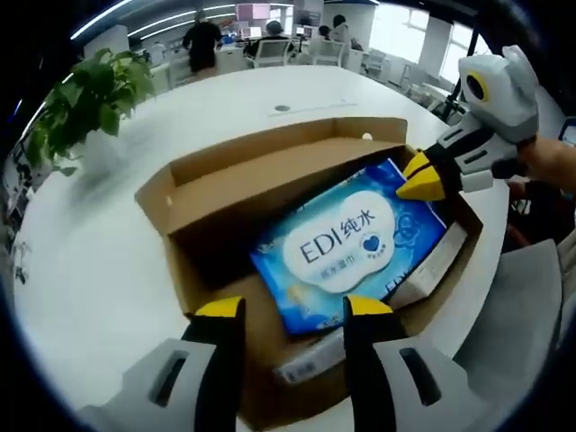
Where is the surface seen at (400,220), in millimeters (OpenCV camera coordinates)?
(98, 6, 158)

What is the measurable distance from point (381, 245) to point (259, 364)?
0.156 m

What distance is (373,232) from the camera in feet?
0.520

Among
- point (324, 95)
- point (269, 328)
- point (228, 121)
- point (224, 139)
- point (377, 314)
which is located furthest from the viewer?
point (324, 95)

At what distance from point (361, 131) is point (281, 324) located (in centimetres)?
30.0

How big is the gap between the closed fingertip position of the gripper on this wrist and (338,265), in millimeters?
50

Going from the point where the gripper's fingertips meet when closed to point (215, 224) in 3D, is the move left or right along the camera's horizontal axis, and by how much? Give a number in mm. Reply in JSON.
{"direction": "left", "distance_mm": 61}

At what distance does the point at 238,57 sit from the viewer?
1.951 m

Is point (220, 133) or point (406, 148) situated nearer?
point (406, 148)

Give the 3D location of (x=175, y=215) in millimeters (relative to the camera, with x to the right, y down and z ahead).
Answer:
(-105, 1, 144)

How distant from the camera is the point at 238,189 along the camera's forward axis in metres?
0.165

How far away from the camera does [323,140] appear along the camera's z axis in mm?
317

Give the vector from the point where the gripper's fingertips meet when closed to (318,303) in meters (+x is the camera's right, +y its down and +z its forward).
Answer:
(0.022, 0.025, 0.023)

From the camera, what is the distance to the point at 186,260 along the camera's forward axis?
0.137 meters

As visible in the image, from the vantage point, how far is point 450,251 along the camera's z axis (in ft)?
0.492

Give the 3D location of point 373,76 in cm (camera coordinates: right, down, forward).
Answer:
(192.3, -339.6, 350.4)

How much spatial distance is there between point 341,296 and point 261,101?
51.5cm

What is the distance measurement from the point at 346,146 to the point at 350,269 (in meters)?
0.169

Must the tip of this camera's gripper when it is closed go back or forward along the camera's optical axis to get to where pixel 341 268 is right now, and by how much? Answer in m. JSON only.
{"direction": "forward", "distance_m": 0.029}

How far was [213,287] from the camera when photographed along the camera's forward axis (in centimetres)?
17.5

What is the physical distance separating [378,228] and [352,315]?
94mm

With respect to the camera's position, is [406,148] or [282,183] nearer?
[282,183]

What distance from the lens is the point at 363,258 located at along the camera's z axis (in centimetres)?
15.3

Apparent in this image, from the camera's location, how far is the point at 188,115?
41.6 centimetres

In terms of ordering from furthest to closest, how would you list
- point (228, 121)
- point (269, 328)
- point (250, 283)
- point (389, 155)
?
point (228, 121)
point (389, 155)
point (250, 283)
point (269, 328)

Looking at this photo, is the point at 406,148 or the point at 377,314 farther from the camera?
the point at 406,148

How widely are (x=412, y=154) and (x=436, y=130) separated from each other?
0.493 metres
